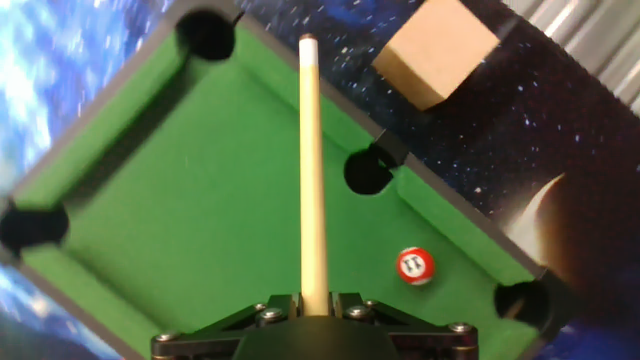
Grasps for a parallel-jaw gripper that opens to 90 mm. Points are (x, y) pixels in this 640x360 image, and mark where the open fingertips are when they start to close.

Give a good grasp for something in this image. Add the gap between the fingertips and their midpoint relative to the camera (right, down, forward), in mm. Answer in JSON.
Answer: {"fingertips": [[391, 289], [432, 236]], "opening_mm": 47, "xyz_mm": [62, 61, 316]}

